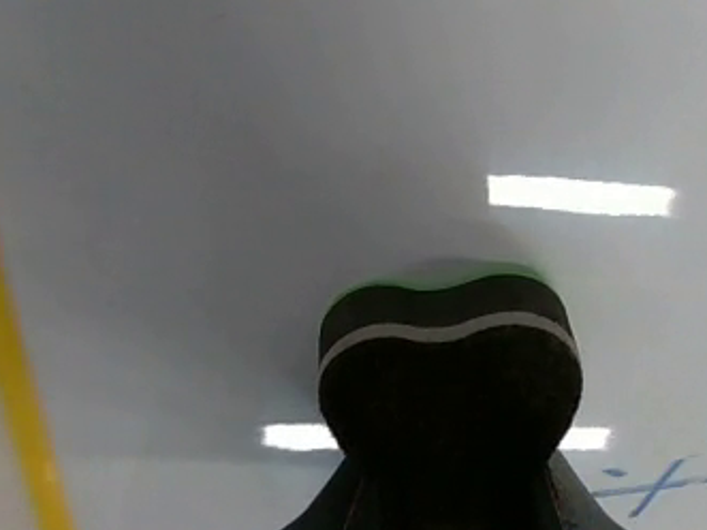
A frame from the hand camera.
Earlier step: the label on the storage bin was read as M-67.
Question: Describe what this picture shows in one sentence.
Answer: A dark, rounded eraser-like object is up against a shiny white surface, with blue pen marks at the lower right, a yellow strip on the left and bright reflections of lights.

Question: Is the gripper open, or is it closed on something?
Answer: Closed on something

Question: Checking: how far is the black eraser block at pixel (447,362) from pixel (71,84)?
Answer: 65 mm

Question: depth from camera for the black eraser block at pixel (447,362)
Answer: 128 mm

Question: Please report how much more distance separates the camera from pixel (1,522) than from pixel (665,137).
Answer: 31 mm

Question: Depth estimate for pixel (233,287), please.
Answer: 138 mm

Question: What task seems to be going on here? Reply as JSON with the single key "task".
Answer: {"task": "wiping marker off a white board"}

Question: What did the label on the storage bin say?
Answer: M-67

